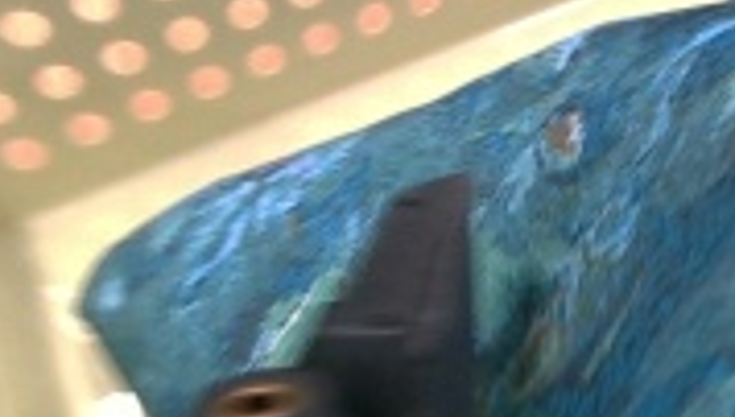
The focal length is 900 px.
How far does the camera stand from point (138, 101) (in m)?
0.232

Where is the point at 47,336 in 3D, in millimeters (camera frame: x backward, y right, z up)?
(-226, -71, -29)

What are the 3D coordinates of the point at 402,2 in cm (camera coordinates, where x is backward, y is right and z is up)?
(-24.0, 1.0, 5.5)

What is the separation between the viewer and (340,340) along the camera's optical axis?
0.078 meters

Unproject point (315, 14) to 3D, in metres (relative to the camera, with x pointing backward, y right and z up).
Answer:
(-0.232, -0.012, 0.049)

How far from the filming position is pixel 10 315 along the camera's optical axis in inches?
9.07

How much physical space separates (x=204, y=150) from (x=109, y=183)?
0.079 ft

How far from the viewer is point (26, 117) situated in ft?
0.738

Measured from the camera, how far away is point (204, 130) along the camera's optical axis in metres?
0.245

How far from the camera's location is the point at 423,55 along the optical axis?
0.836ft

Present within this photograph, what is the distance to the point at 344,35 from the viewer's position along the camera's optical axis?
0.240 metres

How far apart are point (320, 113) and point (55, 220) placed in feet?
0.229

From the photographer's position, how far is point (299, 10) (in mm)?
230

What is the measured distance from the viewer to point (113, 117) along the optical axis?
0.233 meters
